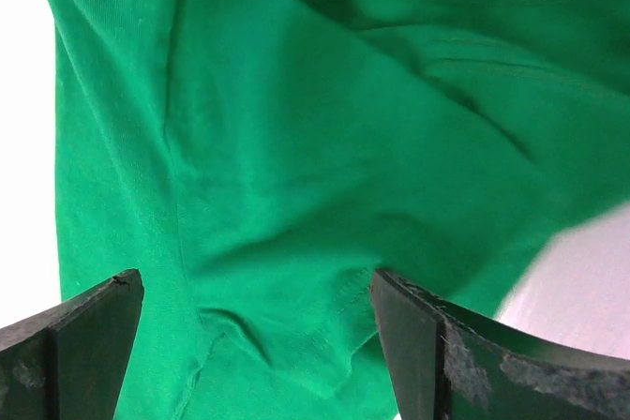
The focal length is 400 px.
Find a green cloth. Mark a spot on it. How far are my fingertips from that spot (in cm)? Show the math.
Where the fingertips would meet: at (257, 268), depth ~ 14.9 cm
Green cloth: at (313, 138), depth ~ 14.9 cm
Forward = object depth - fingertip depth = 14.9 - 14.9 = 0.0 cm
Right of the fingertips ~ 2.1 cm
Down from the fingertips ~ -4.8 cm
Straight-line distance = sqrt(forward**2 + right**2 + down**2) = sqrt(0.0**2 + 2.1**2 + (-4.8)**2) = 5.2 cm
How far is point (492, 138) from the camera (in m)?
0.129
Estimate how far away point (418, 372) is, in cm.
10.0
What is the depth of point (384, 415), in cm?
20.0
